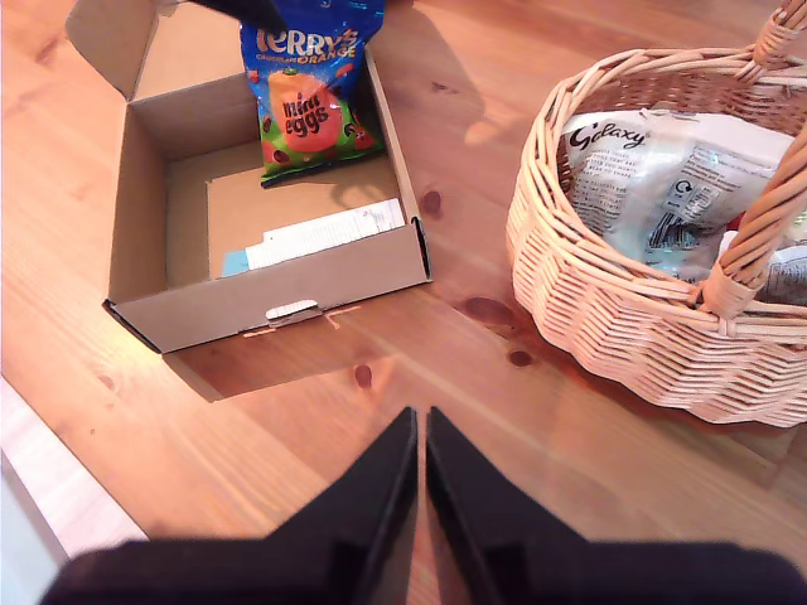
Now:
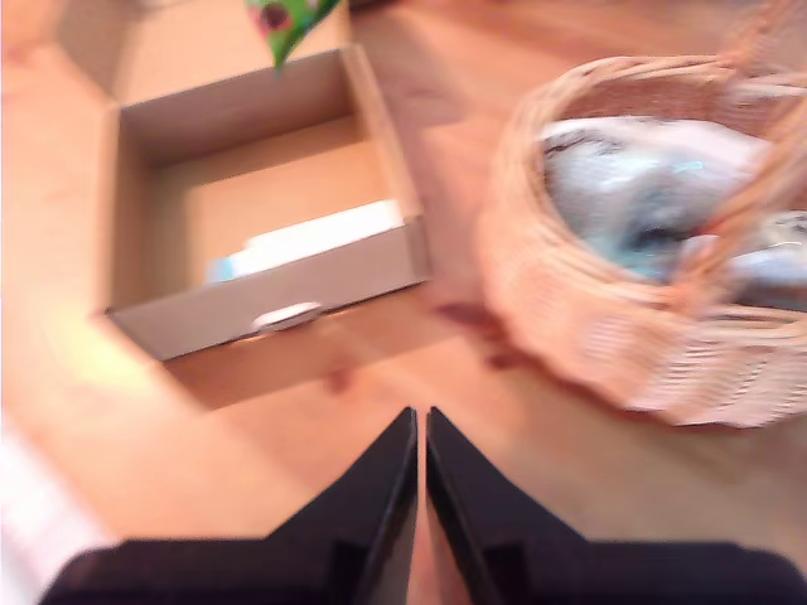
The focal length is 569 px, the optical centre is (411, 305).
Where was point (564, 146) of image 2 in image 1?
[584, 141]
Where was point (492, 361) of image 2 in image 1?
[510, 357]
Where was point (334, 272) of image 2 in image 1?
[352, 267]
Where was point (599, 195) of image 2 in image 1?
[620, 191]
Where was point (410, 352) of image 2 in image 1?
[427, 348]
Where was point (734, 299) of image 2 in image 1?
[766, 296]
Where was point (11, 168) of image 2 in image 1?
[34, 162]
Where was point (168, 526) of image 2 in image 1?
[185, 517]
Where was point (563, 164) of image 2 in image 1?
[582, 159]
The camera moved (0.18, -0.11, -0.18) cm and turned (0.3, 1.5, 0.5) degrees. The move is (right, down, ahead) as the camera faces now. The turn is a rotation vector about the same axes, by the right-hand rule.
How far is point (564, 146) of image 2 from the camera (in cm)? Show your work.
Same point in image 1: (584, 141)
Lens distortion: small
Without the rotation = (584, 141) rotated by (-0.3, -1.5, -0.5) degrees = (566, 144)
Disparity in x = 566 - 564 = 2 px, too small to triangulate
Depth ≈ 30.1 cm
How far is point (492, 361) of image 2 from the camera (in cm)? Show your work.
Same point in image 1: (510, 357)
Lens distortion: small
Without the rotation = (510, 357) rotated by (-0.3, -1.5, -0.5) degrees = (495, 359)
Disparity in x = 495 - 492 = 3 px, too small to triangulate
Depth ≈ 36.8 cm
